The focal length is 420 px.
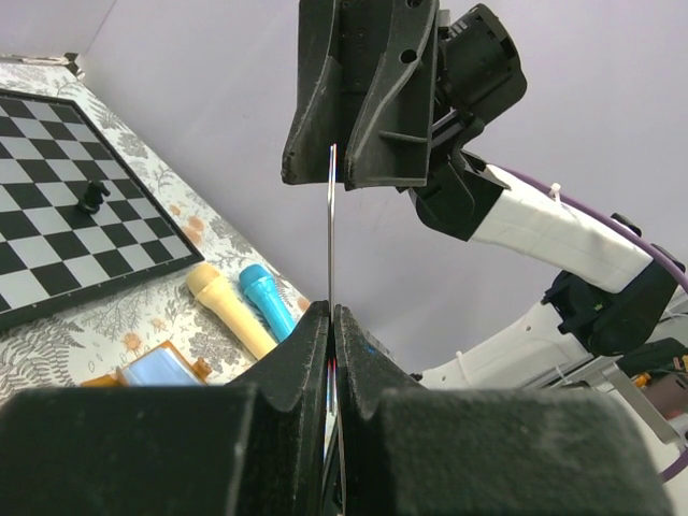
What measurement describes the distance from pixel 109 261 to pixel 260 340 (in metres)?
0.211

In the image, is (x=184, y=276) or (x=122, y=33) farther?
(x=122, y=33)

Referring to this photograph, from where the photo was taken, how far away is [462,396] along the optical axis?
0.034 metres

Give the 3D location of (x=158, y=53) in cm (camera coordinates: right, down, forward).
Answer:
(-31.4, -36.9, 73.8)

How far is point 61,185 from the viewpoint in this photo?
50.0 cm

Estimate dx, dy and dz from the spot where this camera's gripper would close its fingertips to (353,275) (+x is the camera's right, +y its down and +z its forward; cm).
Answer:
(3.5, 0.9, 67.3)

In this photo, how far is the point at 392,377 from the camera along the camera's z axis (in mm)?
81

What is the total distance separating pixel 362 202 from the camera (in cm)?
76.2

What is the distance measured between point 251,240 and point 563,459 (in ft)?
2.659

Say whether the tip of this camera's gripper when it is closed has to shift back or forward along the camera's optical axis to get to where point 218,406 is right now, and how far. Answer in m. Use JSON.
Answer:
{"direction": "back", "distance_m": 0.117}

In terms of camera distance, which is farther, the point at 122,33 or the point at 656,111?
the point at 122,33

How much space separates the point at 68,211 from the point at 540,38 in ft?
2.217

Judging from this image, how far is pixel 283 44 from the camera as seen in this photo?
695 mm

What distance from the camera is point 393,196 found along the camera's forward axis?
0.749 metres

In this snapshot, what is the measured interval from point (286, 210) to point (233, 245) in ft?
0.406

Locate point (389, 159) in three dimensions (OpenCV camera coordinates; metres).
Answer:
(0.026, -0.050, 0.208)

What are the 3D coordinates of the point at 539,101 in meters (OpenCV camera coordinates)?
(0.310, -0.244, 0.637)

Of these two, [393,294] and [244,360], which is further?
[393,294]

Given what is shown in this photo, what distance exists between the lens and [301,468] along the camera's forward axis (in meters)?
0.058

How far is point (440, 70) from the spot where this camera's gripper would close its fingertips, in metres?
0.220

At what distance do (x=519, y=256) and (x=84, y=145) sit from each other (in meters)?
0.714

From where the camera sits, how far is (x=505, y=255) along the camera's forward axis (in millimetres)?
753

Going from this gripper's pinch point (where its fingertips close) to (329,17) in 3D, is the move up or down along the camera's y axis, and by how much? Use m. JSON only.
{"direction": "up", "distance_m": 0.146}

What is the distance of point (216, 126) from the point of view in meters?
0.756

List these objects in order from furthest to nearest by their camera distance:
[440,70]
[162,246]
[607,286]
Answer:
[162,246] > [607,286] > [440,70]

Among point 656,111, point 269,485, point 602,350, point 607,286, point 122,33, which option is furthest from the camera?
point 122,33

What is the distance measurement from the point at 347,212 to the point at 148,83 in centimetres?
43.0
